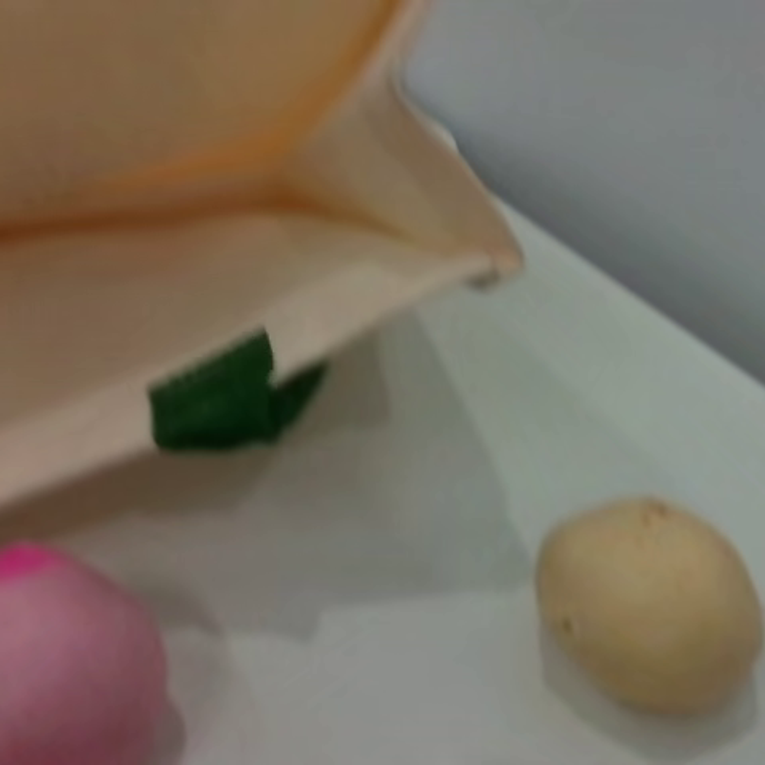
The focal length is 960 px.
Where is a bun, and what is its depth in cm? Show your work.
Location: (649, 603)
Endpoints: (591, 679), (711, 526)
Span in pixels = sqrt((711 - 591)**2 + (679 - 526)**2) = 194 px
Physical span ~ 5.8 cm
Distance from the camera = focal length * physical span / span in pixels = 960 * 5.8 / 194 = 28.7 cm
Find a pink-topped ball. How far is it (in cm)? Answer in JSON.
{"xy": [21, 663], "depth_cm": 23.2}
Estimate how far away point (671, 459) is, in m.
0.383
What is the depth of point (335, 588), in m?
0.327
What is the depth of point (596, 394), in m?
0.411
